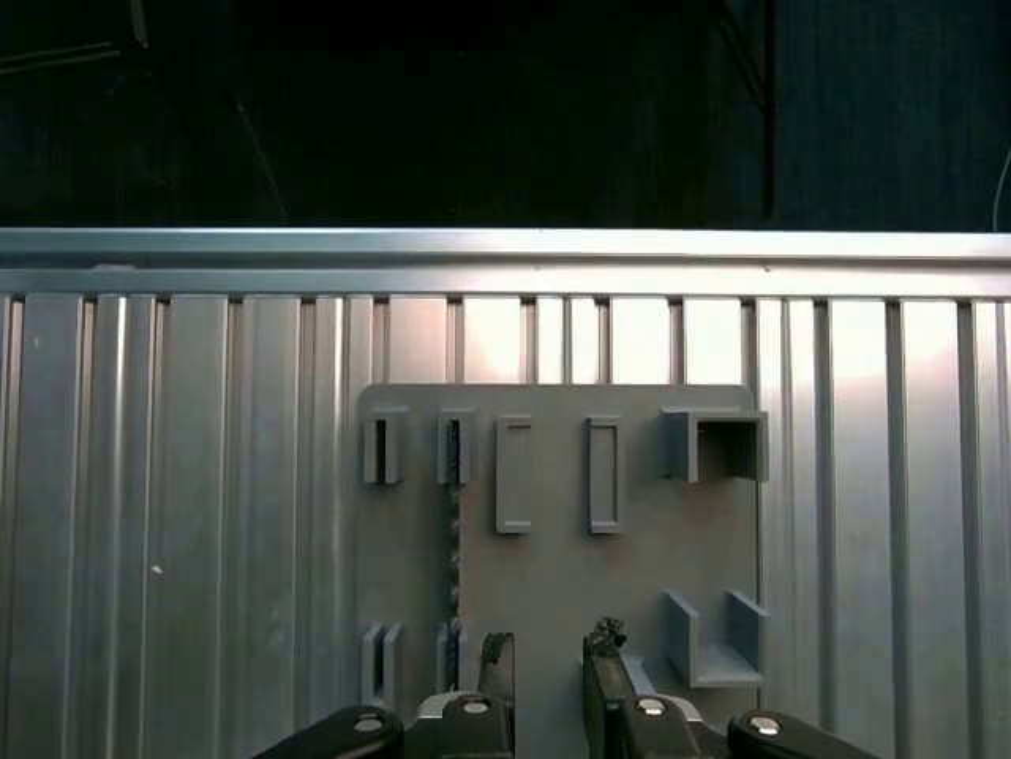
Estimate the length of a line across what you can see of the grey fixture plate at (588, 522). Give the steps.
True span ≈ 20.9 cm
Edge pixels: (357, 570), (757, 572)
Apparent span = √((757 − 357)² + (572 − 570)²) = 400 px
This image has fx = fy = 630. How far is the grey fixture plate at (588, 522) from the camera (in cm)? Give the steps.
Distance = focal length × true span / apparent span = 630 × 20.9 / 400 = 32.9 cm
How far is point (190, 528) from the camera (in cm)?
32.9
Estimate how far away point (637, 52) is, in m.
1.15
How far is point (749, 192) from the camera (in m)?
1.13
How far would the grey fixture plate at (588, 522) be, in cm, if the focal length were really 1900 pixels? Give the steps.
Distance = focal length × true span / apparent span = 1900 × 20.9 / 400 = 99.3 cm
